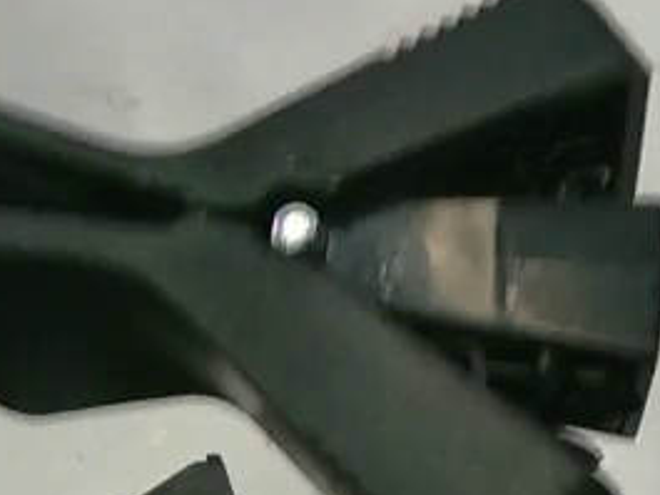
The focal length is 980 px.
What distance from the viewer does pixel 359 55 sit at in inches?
19.12

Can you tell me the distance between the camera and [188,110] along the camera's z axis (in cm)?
48.9

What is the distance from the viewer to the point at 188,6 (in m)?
0.524

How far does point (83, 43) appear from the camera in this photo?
525mm

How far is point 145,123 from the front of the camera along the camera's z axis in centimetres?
49.1

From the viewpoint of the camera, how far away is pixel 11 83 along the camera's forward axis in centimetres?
52.0

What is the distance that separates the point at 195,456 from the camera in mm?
399

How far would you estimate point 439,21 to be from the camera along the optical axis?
1.598 ft
